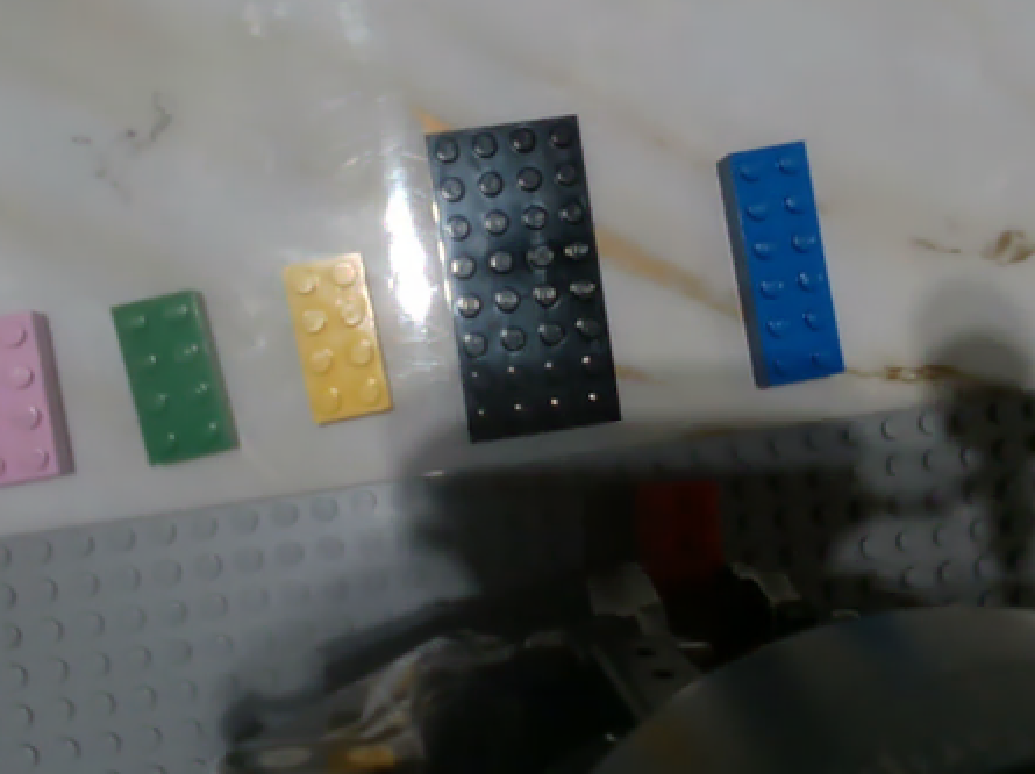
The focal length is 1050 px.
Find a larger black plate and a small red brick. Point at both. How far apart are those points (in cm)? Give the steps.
Larger black plate: at (522, 277), depth ~ 21.7 cm
Small red brick: at (682, 528), depth ~ 21.3 cm
Gap in the image plane ~ 6.1 cm
Depth gap = 21.7 - 21.3 = 0.4 cm
Distance = sqrt(gap in the image plane**2 + depth gap**2) = sqrt(6.1**2 + 0.4**2) = 6.1 cm
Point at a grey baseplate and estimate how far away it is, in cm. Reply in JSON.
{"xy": [24, 612], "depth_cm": 21.1}
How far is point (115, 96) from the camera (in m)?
0.213
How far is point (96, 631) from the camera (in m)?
0.211
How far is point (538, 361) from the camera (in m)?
0.217
